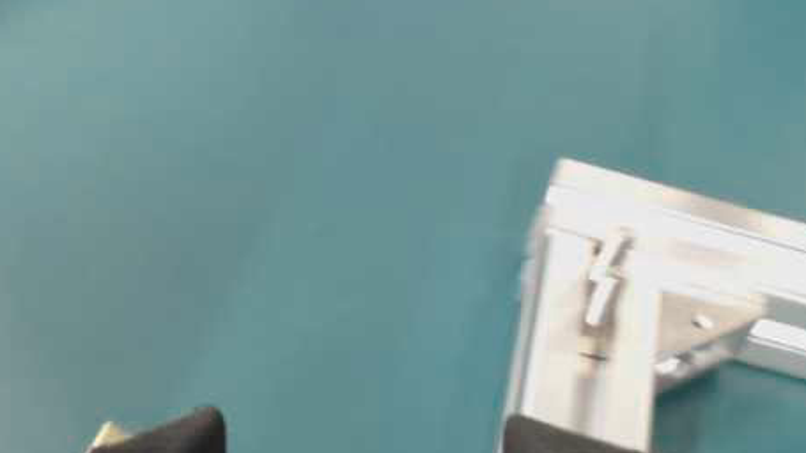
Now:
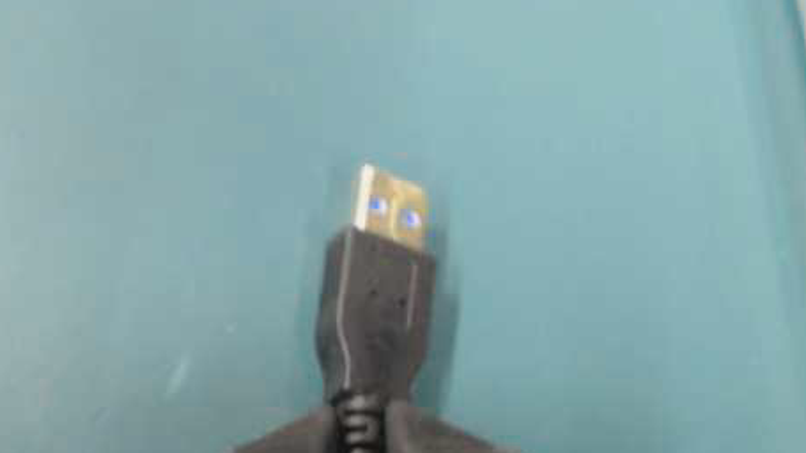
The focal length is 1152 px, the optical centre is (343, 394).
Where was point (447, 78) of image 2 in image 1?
[224, 379]
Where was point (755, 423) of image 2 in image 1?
out of view
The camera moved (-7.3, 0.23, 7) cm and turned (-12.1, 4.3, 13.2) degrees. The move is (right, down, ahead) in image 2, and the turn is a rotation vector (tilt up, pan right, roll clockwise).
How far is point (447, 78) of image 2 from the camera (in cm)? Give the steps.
Same point in image 1: (224, 379)
Lens distortion: small
Without the rotation = (224, 379) rotated by (12.1, -4.3, -13.2) degrees = (104, 171)
Disparity in x = 104 - 447 = -343 px
Pixels from centre = 104 - 343 = -239 px
Depth = (focal length * move right - pixels from centre * move ahead) / disparity = (1152 * (-7.3) - (-239) * 7) / (-343) = (-8409.6 - (-1673)) / (-343) = -6736.6 / (-343) = 19.6 cm
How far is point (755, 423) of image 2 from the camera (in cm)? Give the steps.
Same point in image 1: out of view, so can't triangulate
Estimated depth ~ 17.3 cm
